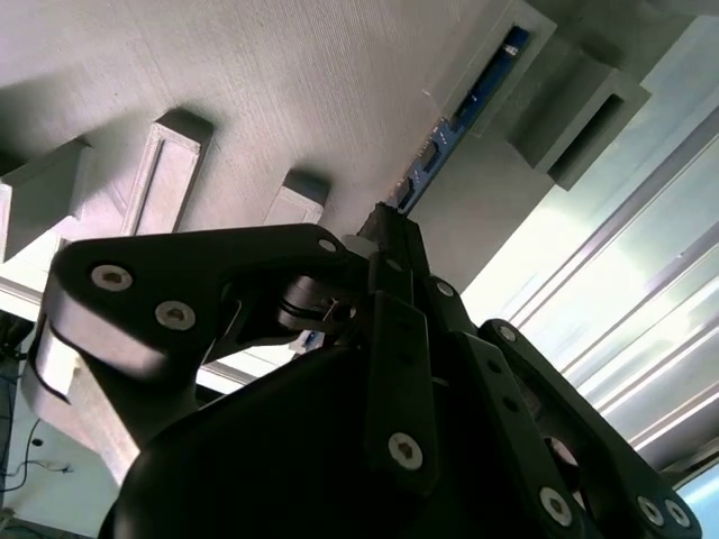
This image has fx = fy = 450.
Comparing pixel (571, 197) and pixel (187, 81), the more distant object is pixel (571, 197).
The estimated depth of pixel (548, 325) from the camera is 21.2 cm.
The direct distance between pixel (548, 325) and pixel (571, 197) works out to 6.7 cm.
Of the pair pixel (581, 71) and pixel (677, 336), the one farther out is pixel (677, 336).
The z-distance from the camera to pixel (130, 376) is 7.1 cm.
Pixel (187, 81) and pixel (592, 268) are 17.8 cm apart.
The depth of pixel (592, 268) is 19.4 cm.
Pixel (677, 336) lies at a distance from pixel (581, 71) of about 14.8 cm.
